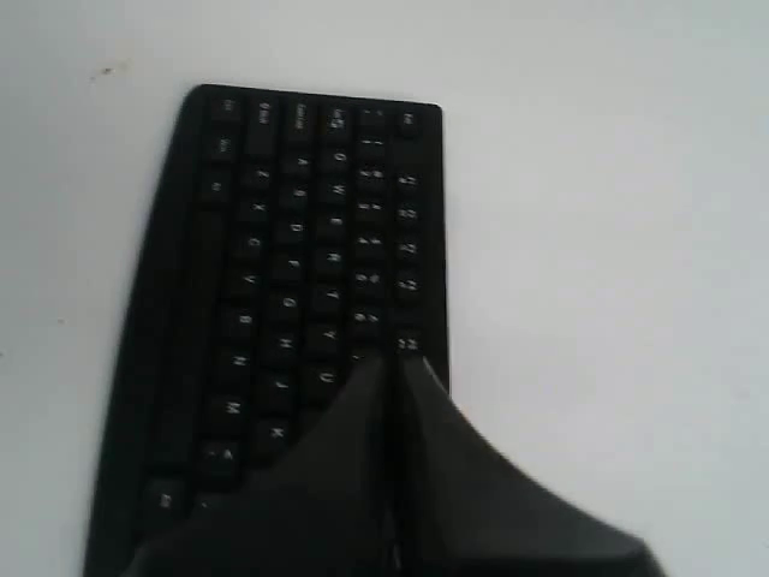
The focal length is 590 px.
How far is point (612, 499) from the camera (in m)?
0.271
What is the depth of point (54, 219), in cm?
29.4
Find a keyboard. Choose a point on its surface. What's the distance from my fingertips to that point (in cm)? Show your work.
Where the fingertips would meet: pixel (391, 431), depth ~ 12.0 cm
Keyboard: pixel (292, 261), depth ~ 27.7 cm
Forward = object depth - fingertip depth = 27.7 - 12.0 = 15.7 cm
Right of the fingertips ~ -4.4 cm
Down from the fingertips ~ -3.5 cm
Total distance = sqrt(forward**2 + right**2 + down**2) = sqrt(15.7**2 + (-4.4)**2 + (-3.5)**2) = 16.7 cm
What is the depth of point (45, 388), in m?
0.262
